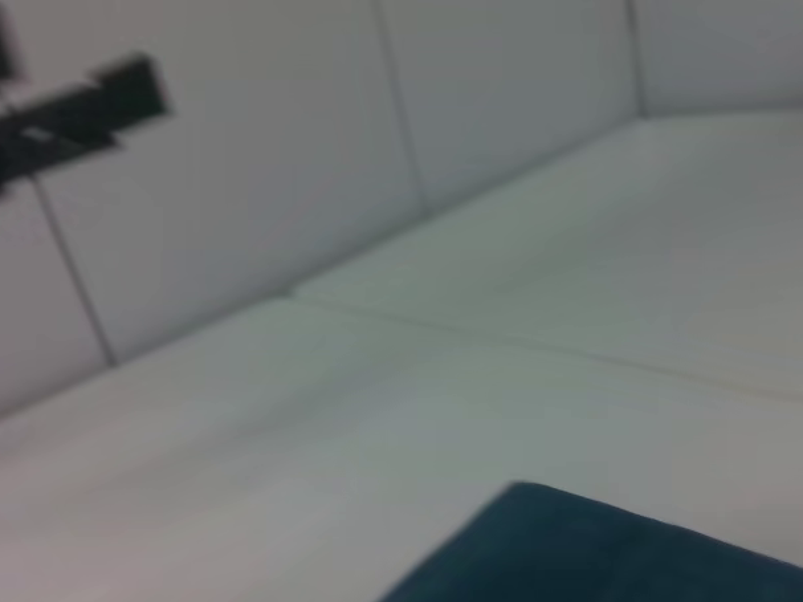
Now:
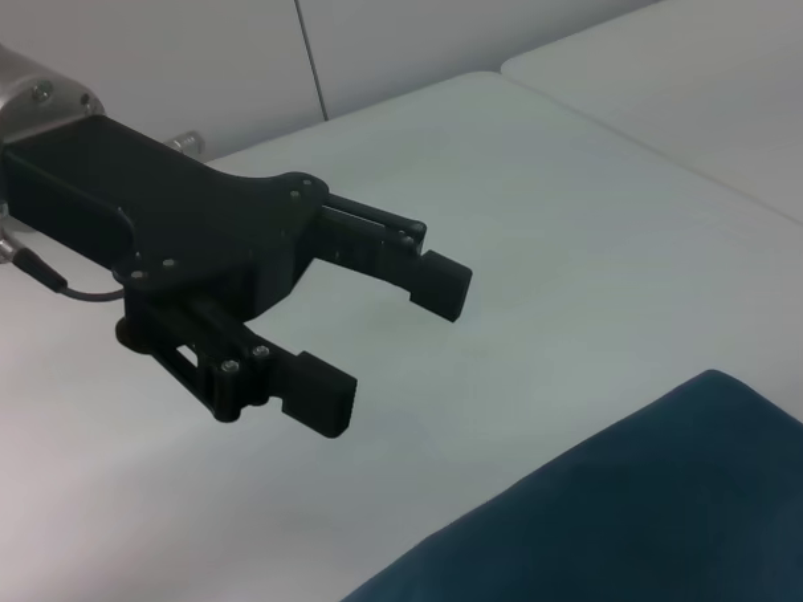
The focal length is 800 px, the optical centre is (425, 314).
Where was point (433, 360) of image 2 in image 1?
[252, 575]
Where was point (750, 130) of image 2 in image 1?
[542, 305]
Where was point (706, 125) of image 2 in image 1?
[503, 308]
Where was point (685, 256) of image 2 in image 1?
[503, 415]
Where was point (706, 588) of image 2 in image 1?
out of view
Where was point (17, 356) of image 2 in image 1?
out of view
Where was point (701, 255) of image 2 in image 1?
[518, 411]
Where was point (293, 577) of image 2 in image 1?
out of view
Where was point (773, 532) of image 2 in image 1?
out of view
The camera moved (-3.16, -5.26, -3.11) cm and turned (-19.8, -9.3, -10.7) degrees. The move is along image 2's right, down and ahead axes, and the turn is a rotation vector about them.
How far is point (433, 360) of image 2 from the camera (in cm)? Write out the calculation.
In image 1: (252, 575)
Lens distortion: small
Corrected for the turn = (252, 575) rotated by (19.8, 9.3, 10.7) degrees = (372, 266)
Shift in y = 266 - 360 = -94 px
Pixels from centre = 266 - 314 = -48 px
Depth = (focal length * move down - pixels from centre * move ahead) / shift = (800 * (-5.26) - (-48) * (-3.11)) / (-94) = (-4208 - 149.28) / (-94) = -4357.28 / (-94) = 46.4 cm
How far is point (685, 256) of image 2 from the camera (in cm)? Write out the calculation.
In image 1: (503, 415)
Lens distortion: small
Corrected for the turn = (503, 415) rotated by (19.8, 9.3, 10.7) degrees = (645, 161)
Shift in y = 161 - 256 = -95 px
Pixels from centre = 161 - 314 = -153 px
Depth = (focal length * move down - pixels from centre * move ahead) / shift = (800 * (-5.26) - (-153) * (-3.11)) / (-95) = (-4208 - 475.83) / (-95) = -4683.83 / (-95) = 49.3 cm
